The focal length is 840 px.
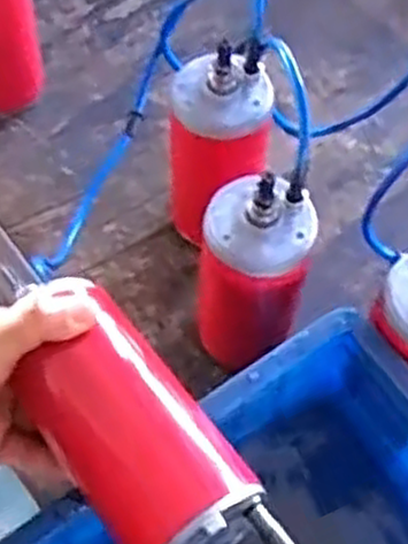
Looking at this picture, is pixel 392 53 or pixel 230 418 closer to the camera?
pixel 230 418

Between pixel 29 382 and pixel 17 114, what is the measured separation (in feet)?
1.299

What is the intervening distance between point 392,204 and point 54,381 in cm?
41.4

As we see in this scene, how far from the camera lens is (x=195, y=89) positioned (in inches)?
24.10

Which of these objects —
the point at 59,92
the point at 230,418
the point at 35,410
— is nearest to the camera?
the point at 35,410

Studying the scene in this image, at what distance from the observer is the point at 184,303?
703 mm

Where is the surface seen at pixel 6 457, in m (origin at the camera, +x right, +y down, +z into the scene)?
(-0.116, 0.108, 0.499)

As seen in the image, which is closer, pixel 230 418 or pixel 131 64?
pixel 230 418

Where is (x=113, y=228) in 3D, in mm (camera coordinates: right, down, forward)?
(-80, -39, 744)

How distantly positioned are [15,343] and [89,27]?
498mm

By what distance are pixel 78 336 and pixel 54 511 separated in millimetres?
109

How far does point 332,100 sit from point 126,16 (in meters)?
0.230

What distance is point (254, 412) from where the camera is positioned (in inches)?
21.82

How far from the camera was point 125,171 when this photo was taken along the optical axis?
77.8cm

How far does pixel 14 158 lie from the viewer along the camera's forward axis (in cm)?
77.8

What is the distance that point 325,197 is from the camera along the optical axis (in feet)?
2.496

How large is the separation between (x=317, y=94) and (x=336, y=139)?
0.051 m

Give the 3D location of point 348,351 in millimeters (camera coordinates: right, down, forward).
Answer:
(94, 51, 549)

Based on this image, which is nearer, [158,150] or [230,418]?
[230,418]

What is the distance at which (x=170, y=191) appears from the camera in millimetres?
759

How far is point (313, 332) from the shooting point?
541 mm

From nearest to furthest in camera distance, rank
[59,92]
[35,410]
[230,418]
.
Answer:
[35,410] → [230,418] → [59,92]

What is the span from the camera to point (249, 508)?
0.427 meters
